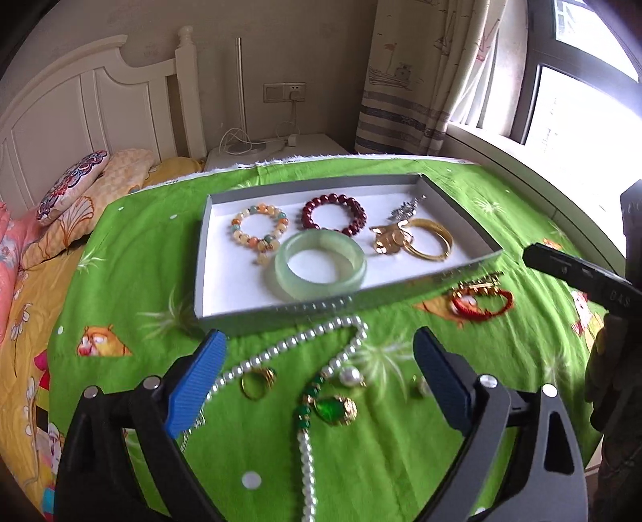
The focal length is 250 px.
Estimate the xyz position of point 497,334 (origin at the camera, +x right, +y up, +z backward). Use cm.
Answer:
(16.0, -6.3, -17.4)

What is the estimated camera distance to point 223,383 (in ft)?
0.468

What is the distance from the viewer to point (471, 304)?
19.8 cm

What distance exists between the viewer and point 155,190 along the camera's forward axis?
332 millimetres

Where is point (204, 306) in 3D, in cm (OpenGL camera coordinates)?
(-9.5, -3.4, -18.5)

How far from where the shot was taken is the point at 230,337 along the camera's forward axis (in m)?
0.169

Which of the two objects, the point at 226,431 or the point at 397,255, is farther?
the point at 397,255

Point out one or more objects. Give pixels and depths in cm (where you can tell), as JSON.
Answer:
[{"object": "grey tray", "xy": [305, 311], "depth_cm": 16.9}, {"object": "green-stone ring", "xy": [335, 410]}, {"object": "gold ring", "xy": [257, 384]}, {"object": "gold bangle", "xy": [428, 240]}, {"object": "pastel bead bracelet", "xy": [259, 231]}, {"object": "pearl necklace", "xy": [301, 337]}]

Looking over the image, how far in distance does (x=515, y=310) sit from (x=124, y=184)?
94.6 cm

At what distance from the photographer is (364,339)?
17.1 cm

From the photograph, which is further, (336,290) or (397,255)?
(397,255)

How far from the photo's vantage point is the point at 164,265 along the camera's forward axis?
217 millimetres

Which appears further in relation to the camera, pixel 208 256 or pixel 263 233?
pixel 263 233

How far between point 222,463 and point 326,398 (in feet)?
0.267

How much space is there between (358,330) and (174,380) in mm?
133

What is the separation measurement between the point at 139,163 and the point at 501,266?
104.7 centimetres

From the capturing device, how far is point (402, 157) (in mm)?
446

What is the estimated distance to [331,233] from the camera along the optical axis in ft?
0.743
